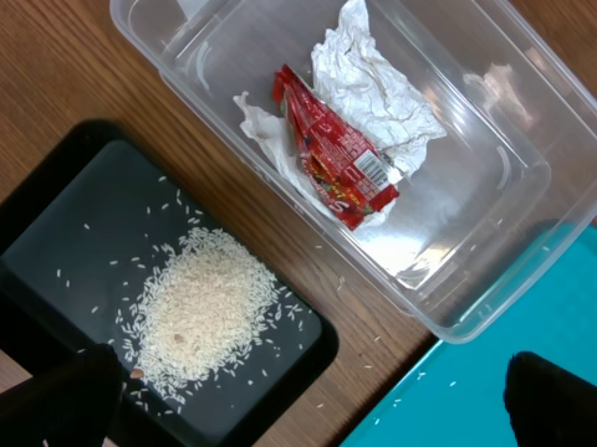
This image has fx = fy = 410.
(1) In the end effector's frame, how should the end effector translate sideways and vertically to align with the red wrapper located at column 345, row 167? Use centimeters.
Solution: You'd move 2.4cm to the right and 2.6cm down.
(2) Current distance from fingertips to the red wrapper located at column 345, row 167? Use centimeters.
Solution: That's about 23.5cm.
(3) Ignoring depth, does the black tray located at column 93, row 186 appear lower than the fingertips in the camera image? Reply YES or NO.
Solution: NO.
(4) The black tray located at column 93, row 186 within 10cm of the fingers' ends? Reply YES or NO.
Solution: NO
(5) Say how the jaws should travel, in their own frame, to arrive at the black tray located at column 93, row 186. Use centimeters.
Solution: It's 18.6cm to the left, 4.8cm down and 24.7cm forward in the gripper's frame.
